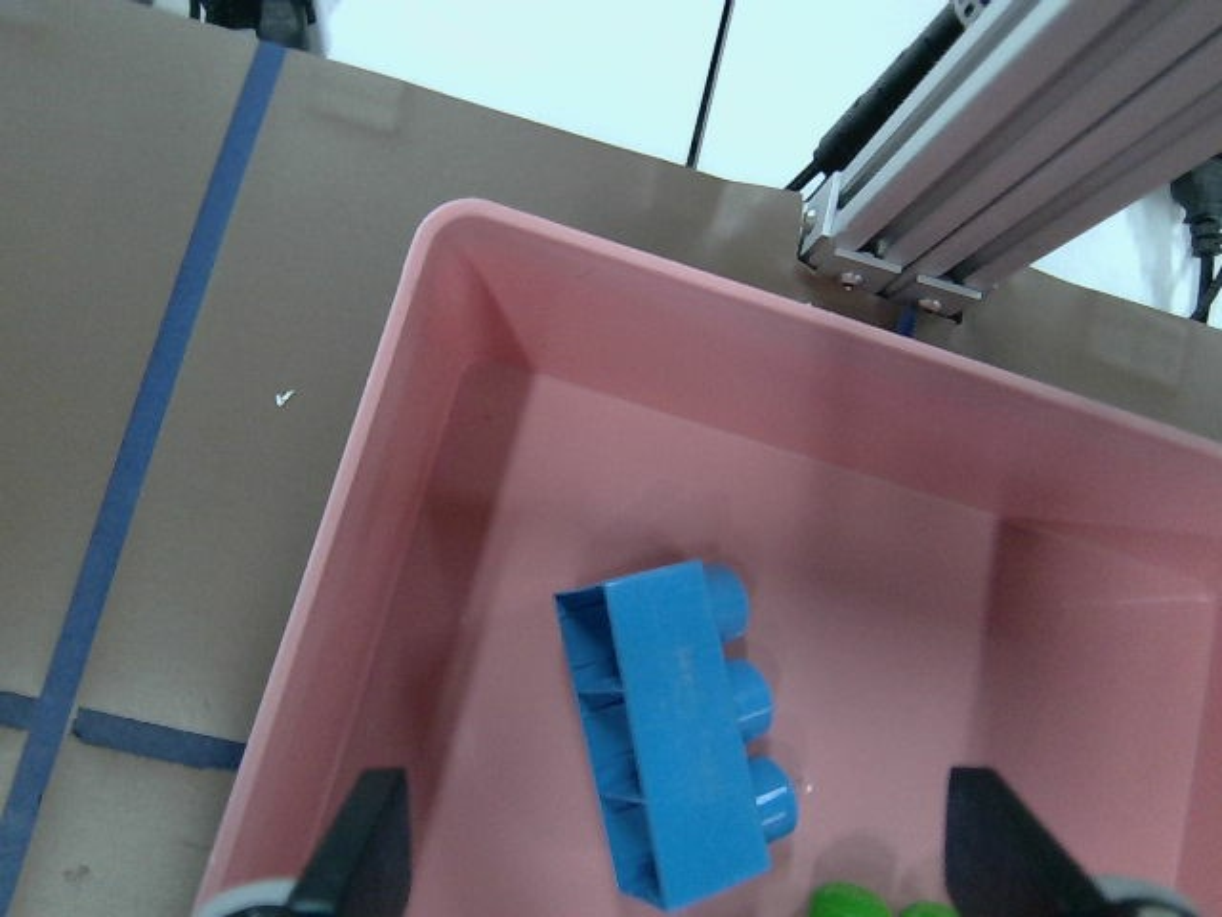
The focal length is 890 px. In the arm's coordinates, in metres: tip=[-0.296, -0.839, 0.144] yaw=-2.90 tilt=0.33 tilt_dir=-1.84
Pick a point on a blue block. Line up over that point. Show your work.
Blue block: pixel (678, 746)
Spot straight below the gripper: (593, 710)
Offset right in the image ≈ 0.023 m
Offset up in the image ≈ -0.010 m
Image right, in the arm's axes = (cos(yaw), sin(yaw)) = (cos(-2.90), sin(-2.90)) = (-0.971, -0.239)
Image up, in the arm's axes = (-sin(yaw), cos(yaw)) = (0.239, -0.971)
Move = offset right × image right + offset up × image up = 0.023 × (-0.971, -0.239) + (-0.010) × (0.239, -0.971) = (-0.025, 0.004) m
New position = tip + move = (-0.296, -0.839) + (-0.025, 0.004) = (-0.321, -0.835) m
Distance to move = √((-0.025)² + 0.004²) = 0.025 m
Lined up already (within 0.02 m)? 0.025 ≥ 0.02, so no
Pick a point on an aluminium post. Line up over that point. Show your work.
Aluminium post: pixel (993, 155)
Spot straight below the gripper: (593, 710)
Offset right in the image ≈ 0.103 m
Offset up in the image ≈ 0.153 m
Image right, in the arm's axes = (cos(yaw), sin(yaw)) = (cos(-2.90), sin(-2.90)) = (-0.971, -0.239)
Image up, in the arm's axes = (-sin(yaw), cos(yaw)) = (0.239, -0.971)
Move = offset right × image right + offset up × image up = 0.103 × (-0.971, -0.239) + 0.153 × (0.239, -0.971) = (-0.063, -0.173) m
New position = tip + move = (-0.296, -0.839) + (-0.063, -0.173) = (-0.359, -1.012) m
Distance to move = √((-0.063)² + (-0.173)²) = 0.184 m
Lined up already (within 0.02 m)? 0.184 ≥ 0.02, so no
